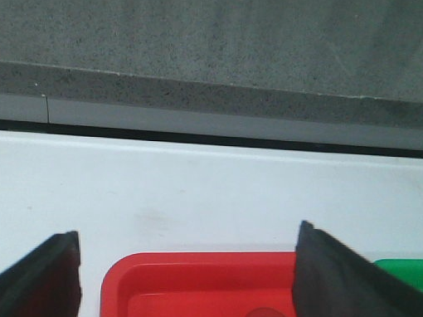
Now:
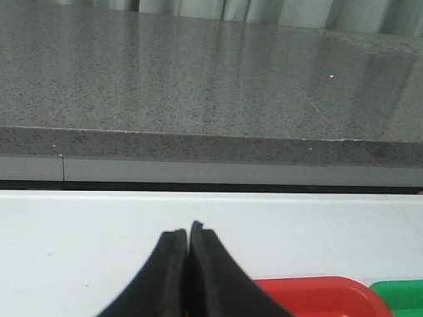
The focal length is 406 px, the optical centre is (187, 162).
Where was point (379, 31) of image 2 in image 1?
out of view
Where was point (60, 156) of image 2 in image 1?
[43, 96]
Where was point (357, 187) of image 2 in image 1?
[368, 147]
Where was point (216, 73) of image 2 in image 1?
[227, 4]
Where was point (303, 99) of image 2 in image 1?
[321, 44]
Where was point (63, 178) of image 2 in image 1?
[47, 119]
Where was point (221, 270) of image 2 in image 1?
on the gripper
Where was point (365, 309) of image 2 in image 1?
hidden
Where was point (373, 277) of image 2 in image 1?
[375, 251]
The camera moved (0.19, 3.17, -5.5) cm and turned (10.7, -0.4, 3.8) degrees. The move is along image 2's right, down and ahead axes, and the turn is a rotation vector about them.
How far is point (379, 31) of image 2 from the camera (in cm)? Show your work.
In image 1: out of view, so can't triangulate
Depth ≈ 112.5 cm
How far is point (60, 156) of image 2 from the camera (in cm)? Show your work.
In image 1: (43, 96)
Lens distortion: small
Corrected for the turn = (43, 96) rotated by (-10.7, 0.4, -3.8) degrees = (46, 182)
Shift in y = 182 - 156 = 26 px
Pixels from centre = 182 - 162 = 20 px
Depth = (focal length × move down - pixels from centre × move ahead) / shift = (406 × 3.17 - 20 × (-5.5)) / 26 = (1287.02 - (-110)) / 26 = 1397.02 / 26 = 53.7 cm
